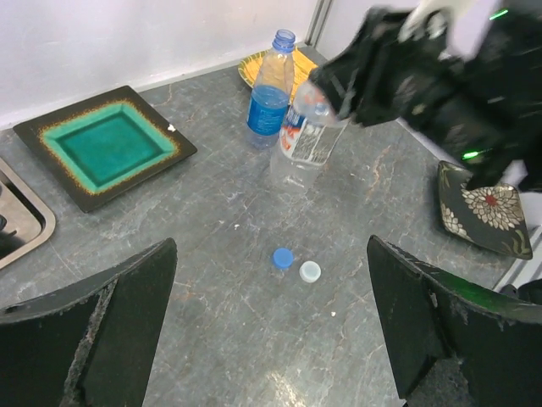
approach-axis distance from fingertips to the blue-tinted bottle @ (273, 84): 399 mm.
